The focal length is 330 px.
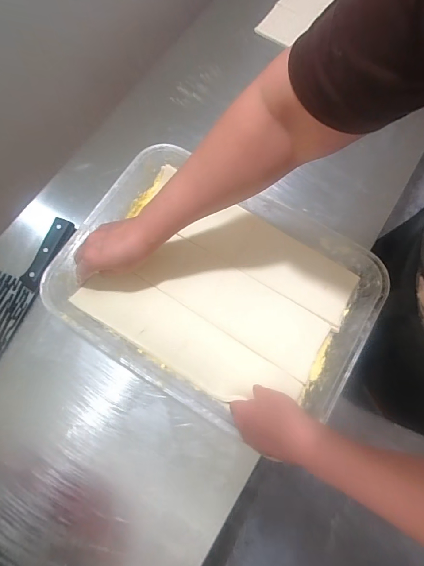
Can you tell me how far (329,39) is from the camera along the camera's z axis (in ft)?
0.700

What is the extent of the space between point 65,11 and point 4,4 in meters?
0.140

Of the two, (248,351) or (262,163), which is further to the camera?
(248,351)

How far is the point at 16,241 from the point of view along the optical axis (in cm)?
49.3

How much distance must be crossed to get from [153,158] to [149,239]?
0.565ft

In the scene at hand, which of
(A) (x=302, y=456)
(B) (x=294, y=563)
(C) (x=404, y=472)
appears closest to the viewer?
(C) (x=404, y=472)

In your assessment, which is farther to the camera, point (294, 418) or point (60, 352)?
point (60, 352)

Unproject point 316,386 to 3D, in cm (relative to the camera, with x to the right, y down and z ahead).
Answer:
(13.4, 13.2, 41.7)

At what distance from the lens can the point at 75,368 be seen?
17.80 inches

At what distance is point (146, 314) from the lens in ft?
1.455

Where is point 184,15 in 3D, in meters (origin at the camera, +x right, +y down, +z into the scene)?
(-0.078, -0.759, 0.924)

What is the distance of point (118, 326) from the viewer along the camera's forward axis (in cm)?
43.4

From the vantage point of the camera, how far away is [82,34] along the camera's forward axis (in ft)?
2.920

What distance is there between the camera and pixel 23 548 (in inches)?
15.48

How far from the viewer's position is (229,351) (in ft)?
1.433

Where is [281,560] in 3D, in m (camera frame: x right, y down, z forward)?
(0.207, 0.823, 0.968)

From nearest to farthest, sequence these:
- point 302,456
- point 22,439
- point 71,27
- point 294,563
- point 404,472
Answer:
point 404,472 → point 302,456 → point 22,439 → point 71,27 → point 294,563

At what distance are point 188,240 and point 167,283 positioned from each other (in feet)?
0.238

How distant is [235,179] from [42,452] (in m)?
0.416

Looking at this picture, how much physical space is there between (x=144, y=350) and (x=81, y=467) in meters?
0.168

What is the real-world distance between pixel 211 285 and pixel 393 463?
0.935 ft

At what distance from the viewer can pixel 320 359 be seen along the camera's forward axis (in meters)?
0.440
